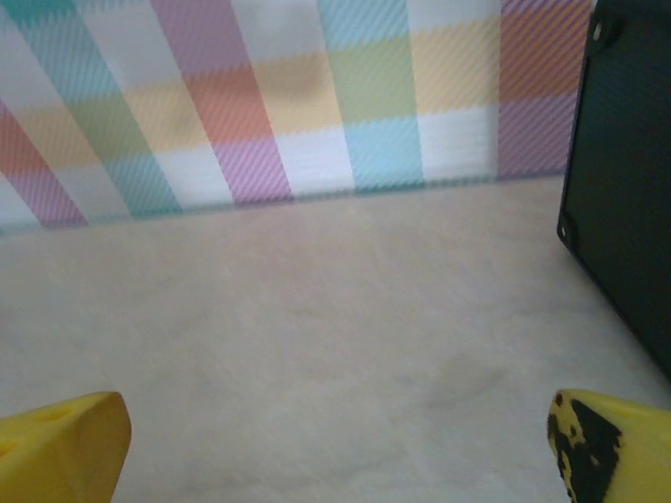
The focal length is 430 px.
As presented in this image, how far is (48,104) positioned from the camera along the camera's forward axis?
1.760 ft

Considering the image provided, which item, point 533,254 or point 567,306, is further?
point 533,254

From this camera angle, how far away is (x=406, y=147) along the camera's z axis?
51.2cm

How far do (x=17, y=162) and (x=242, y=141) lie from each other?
349 millimetres

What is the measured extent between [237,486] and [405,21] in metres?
0.438

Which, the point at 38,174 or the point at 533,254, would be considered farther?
the point at 38,174

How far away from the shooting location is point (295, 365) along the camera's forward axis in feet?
1.172

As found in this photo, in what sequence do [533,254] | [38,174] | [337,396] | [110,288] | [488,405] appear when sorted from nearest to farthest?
1. [488,405]
2. [337,396]
3. [533,254]
4. [110,288]
5. [38,174]

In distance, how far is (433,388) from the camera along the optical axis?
0.315 m

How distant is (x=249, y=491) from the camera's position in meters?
0.286

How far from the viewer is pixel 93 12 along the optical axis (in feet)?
1.496

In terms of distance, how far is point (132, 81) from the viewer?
1.646 ft

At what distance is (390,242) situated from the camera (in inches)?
17.74

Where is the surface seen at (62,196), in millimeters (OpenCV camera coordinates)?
(-415, -83, 635)

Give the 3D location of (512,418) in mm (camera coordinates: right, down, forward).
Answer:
(120, 113, 286)

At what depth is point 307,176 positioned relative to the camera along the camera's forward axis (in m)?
0.555

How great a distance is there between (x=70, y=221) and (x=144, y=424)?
18.03 inches

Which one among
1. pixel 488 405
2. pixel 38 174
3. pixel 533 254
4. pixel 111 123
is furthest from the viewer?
pixel 38 174

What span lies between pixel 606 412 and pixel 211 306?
0.400 meters

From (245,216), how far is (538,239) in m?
0.345

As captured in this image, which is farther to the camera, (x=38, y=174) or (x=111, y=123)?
(x=38, y=174)

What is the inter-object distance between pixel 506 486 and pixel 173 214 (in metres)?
0.537

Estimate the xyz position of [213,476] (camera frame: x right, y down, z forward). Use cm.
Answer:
(-8.7, 16.0, 29.8)
